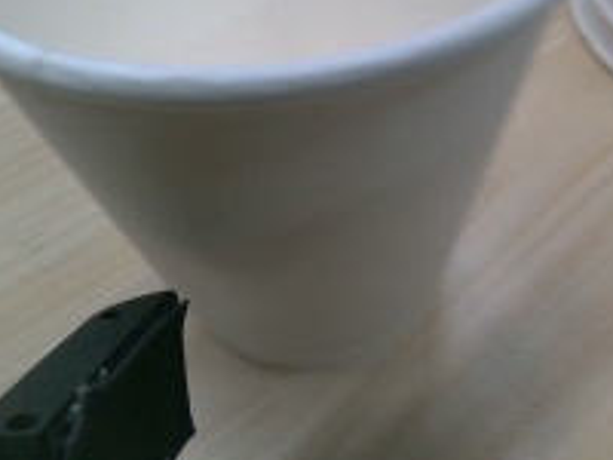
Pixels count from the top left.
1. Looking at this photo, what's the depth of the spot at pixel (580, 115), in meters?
0.181
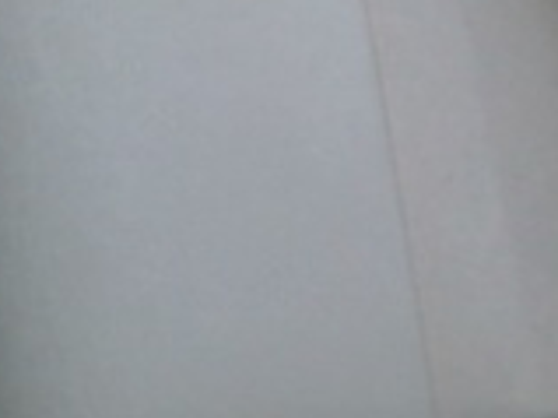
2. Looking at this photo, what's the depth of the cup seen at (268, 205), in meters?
0.053
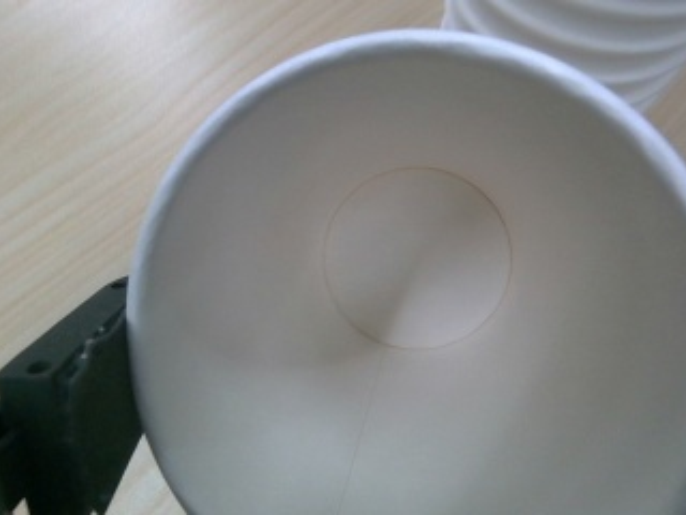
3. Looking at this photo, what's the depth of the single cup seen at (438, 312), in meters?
0.102
